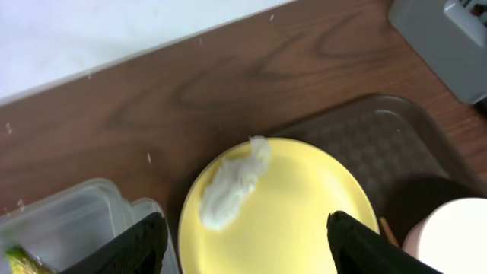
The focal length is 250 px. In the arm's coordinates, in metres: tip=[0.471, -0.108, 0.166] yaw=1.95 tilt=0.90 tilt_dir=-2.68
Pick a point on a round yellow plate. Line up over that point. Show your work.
Round yellow plate: pixel (272, 243)
Where the gripper would land: (259, 241)
Gap right in the picture: about 0.013 m
Gap up in the picture: about -0.001 m
Picture right, in the arm's axes = (cos(yaw), sin(yaw)) = (cos(1.95), sin(1.95)) = (-0.370, 0.929)
Picture up, in the arm's axes = (-sin(yaw), cos(yaw)) = (-0.929, -0.370)
Move = gap right * picture right + gap up * picture up = 0.013 * (-0.370, 0.929) + (-0.001) * (-0.929, -0.370) = (-0.004, 0.012) m
New position = tip + move = (0.471, -0.108) + (-0.004, 0.012) = (0.467, -0.096) m
Distance to move = sqrt((-0.004)^2 + 0.012^2) = 0.013 m
Lined up to begin with (within 0.02 m)? 0.013 < 0.02, so yes
